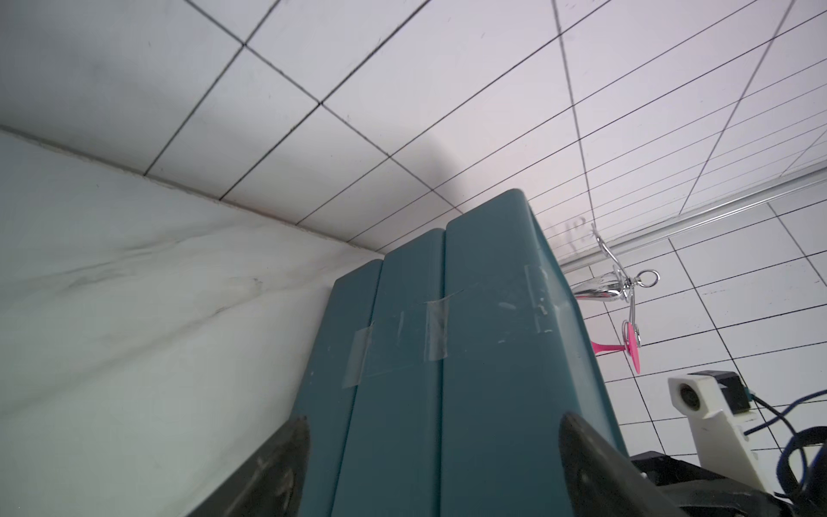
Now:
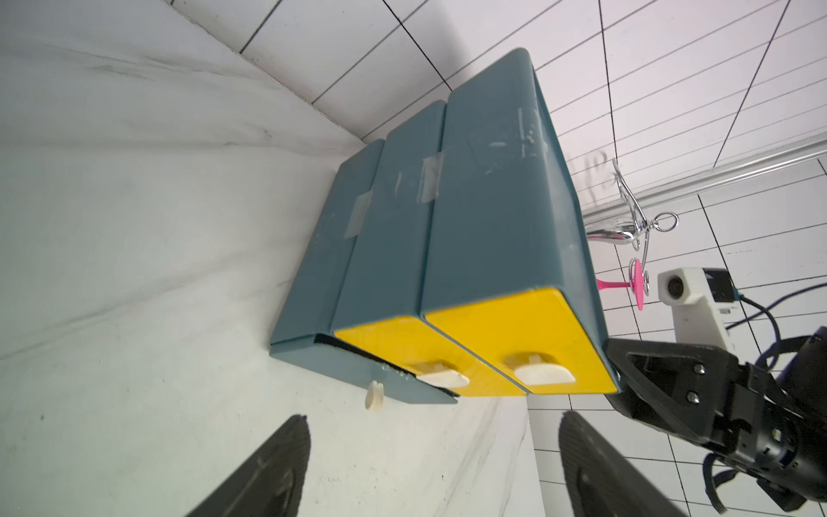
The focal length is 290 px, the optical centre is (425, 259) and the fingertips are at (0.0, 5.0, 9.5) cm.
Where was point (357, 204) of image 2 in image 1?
[355, 342]
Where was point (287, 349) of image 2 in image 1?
out of view
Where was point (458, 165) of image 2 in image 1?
[466, 321]
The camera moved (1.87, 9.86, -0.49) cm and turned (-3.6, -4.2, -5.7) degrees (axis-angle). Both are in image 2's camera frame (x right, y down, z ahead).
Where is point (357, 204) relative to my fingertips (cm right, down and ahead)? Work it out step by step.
Same point in image 1: (355, 342)
Lens distortion: small, but non-square pixels can throw off triangulation
Estimated depth ≈ 25.6 cm
Right of the camera ≈ -6.0 cm
Down from the camera ≈ -4.5 cm
From the fingertips = (right, down, depth) - fingertips = (-6.0, -4.5, 25.6) - (0.0, 5.0, 9.5) = (-6.0, -9.5, 16.1) cm
Would closing now pinch that exact spot? no
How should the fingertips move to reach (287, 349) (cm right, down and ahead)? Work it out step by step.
Same point in image 1: out of view, so can't triangulate
Estimated depth ≈ 21.5 cm
Right of the camera ≈ -10.2 cm
Down from the camera ≈ 6.2 cm
From the fingertips = (right, down, depth) - fingertips = (-10.2, 6.2, 21.5) - (0.0, 5.0, 9.5) = (-10.2, 1.2, 12.0) cm
Would closing now pinch that exact spot? no
